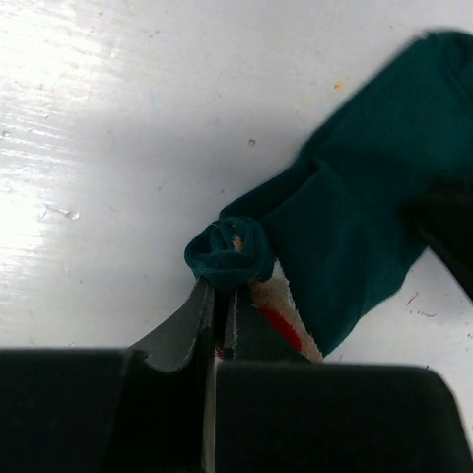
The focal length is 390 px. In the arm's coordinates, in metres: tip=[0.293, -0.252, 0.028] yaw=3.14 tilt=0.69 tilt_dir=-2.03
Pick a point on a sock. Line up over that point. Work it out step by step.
Sock: pixel (439, 117)
Going straight down, the gripper lands at: (214, 267)
Error right in the image ≈ 0.105 m
Error up in the image ≈ 0.064 m
Image right, in the arm's axes = (cos(yaw), sin(yaw)) = (cos(3.14), sin(3.14)) = (-1.000, 0.002)
Image up, in the arm's axes = (-sin(yaw), cos(yaw)) = (-0.002, -1.000)
Move = error right * image right + error up * image up = 0.105 * (-1.000, 0.002) + 0.064 * (-0.002, -1.000) = (-0.105, -0.064) m
Target = tip + move = (0.293, -0.252) + (-0.105, -0.064) = (0.188, -0.316) m
Length of the move = sqrt((-0.105)^2 + (-0.064)^2) = 0.123 m
Lined up already (within 0.02 m)? 0.123 >= 0.02, so no
